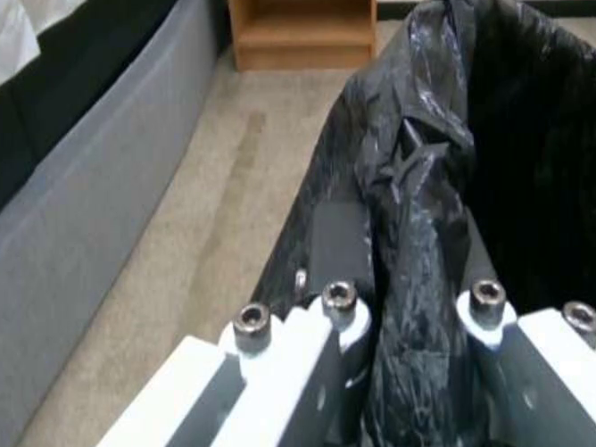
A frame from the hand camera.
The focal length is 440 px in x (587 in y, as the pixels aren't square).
**which of point (x=299, y=28) and point (x=44, y=88) does the camera see from farther away**
Point (x=299, y=28).

**which of point (x=3, y=138) and point (x=348, y=438) does the camera see from farther away**
Point (x=3, y=138).

**which of point (x=178, y=252) and point (x=338, y=266) does the camera see from farther away**
Point (x=178, y=252).

**What depth does the camera see point (x=143, y=138) at? Report lengths in mm.**
Approx. 817 mm.

